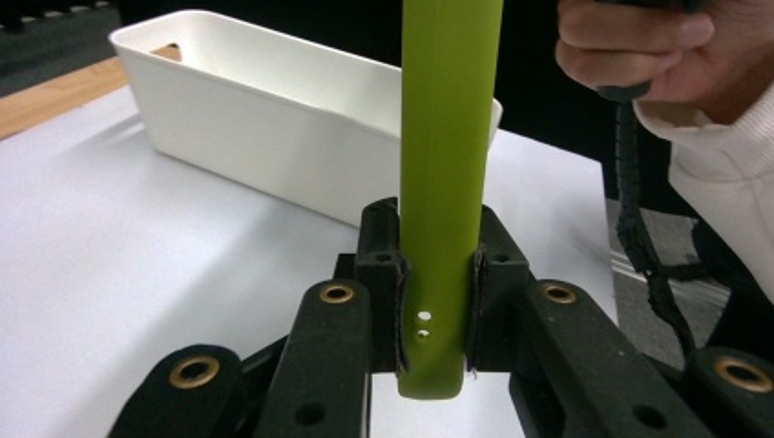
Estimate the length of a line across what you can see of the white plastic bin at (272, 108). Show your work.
Physical size ≈ 12.6 cm
Edge pixels: (234, 179), (278, 34)
Apparent size = √((278 − 234)² + (179 − 34)²) = 152 px
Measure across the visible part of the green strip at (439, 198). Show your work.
Physical size ≈ 1.6 cm
Edge pixels: (400, 197), (480, 200)
Apparent size = √((480 − 400)² + (200 − 197)²) = 80 px
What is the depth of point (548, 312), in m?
0.068
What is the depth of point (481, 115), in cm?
7.2
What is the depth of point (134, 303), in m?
0.236
